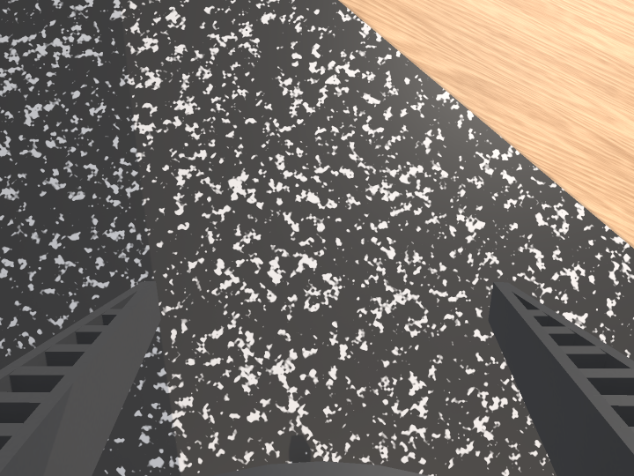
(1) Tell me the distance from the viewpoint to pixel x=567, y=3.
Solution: 31.8 centimeters
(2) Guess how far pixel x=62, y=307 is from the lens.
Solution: 27.0 centimeters
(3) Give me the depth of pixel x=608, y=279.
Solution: 28.6 centimeters
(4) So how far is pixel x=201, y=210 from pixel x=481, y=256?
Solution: 15.1 centimeters
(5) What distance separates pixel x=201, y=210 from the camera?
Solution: 28.2 centimeters
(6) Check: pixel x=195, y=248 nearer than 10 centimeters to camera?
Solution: No
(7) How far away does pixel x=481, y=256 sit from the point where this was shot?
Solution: 28.5 centimeters
